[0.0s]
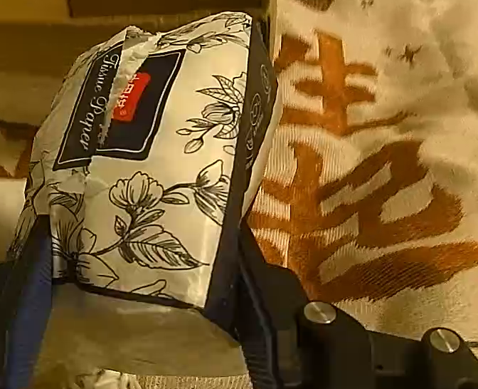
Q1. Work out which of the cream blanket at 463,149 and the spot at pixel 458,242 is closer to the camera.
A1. the spot at pixel 458,242

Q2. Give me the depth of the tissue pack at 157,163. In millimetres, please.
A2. 97 mm

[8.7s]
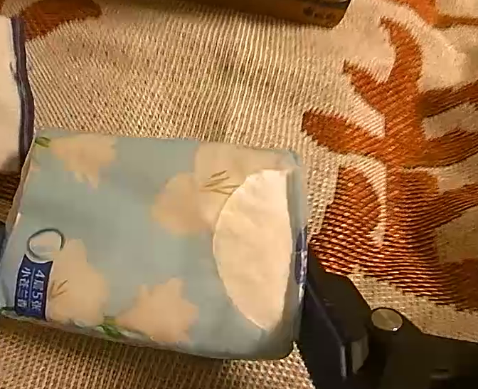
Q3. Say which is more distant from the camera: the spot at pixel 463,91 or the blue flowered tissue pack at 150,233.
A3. the spot at pixel 463,91

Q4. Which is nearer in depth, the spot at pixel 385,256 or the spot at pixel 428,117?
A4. the spot at pixel 385,256

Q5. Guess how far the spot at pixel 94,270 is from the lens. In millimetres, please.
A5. 97 mm

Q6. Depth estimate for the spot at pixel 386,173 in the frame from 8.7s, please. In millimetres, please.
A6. 172 mm

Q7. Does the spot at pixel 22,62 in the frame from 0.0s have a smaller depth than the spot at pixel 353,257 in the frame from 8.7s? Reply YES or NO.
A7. NO

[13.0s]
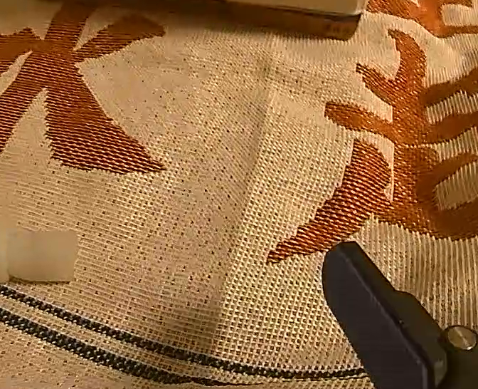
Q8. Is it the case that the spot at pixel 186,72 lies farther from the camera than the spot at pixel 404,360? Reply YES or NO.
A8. YES

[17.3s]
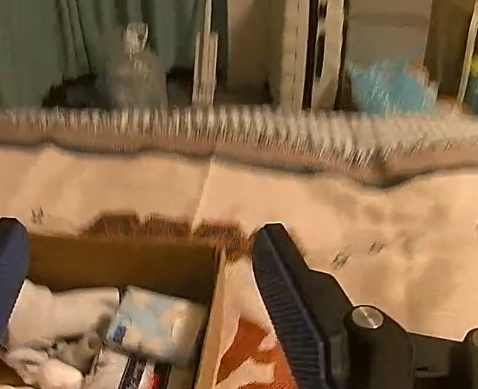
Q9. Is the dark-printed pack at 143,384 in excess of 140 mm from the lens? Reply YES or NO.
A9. YES

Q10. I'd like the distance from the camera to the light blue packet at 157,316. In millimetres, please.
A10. 350 mm

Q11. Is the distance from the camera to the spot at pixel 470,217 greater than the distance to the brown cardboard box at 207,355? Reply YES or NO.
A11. YES

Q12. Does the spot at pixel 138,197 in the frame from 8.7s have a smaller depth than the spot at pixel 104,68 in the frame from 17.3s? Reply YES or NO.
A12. YES

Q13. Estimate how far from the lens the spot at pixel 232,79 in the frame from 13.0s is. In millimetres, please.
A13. 217 mm

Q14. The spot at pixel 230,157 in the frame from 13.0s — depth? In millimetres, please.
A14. 196 mm

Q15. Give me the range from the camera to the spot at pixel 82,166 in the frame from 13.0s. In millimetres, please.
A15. 191 mm

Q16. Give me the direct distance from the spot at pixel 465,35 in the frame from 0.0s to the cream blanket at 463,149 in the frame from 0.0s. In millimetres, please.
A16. 196 mm

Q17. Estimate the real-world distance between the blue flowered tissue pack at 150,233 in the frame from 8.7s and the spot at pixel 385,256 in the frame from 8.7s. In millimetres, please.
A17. 91 mm

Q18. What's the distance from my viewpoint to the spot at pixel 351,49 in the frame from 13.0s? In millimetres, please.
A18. 235 mm

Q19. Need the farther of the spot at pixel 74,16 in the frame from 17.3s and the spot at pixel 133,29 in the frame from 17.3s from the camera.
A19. the spot at pixel 74,16 in the frame from 17.3s

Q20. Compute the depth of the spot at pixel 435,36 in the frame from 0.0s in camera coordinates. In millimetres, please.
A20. 413 mm

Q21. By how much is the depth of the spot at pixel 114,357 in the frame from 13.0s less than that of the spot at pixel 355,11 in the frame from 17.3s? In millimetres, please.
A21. 1518 mm

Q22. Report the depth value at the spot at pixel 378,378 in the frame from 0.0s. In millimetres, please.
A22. 76 mm

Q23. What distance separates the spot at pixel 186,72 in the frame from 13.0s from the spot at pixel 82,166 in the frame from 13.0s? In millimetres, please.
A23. 73 mm

